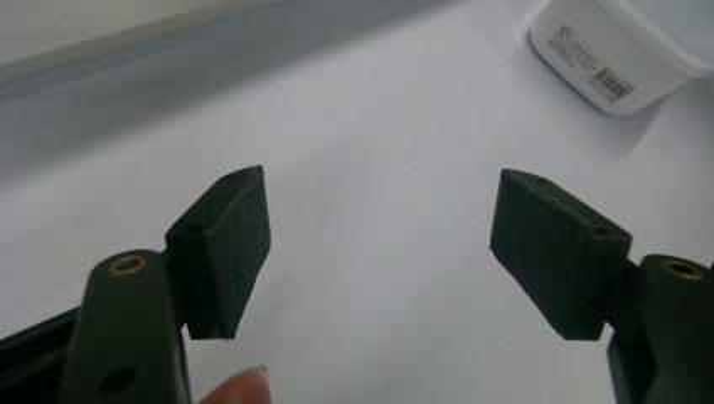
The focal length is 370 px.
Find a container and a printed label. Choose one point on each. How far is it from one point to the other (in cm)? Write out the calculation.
Container: pixel (628, 47), depth ≈ 24.6 cm
Printed label: pixel (578, 54), depth ≈ 26.9 cm
Gap across the image ≈ 2.1 cm
Depth gap = 26.9 - 24.6 = 2.3 cm
Total distance = √(gap across the image² + depth gap²) = √(2.1² + 2.3²) = 3.1 cm
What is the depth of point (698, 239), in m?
0.275
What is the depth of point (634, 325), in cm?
6.7
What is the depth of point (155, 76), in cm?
18.7
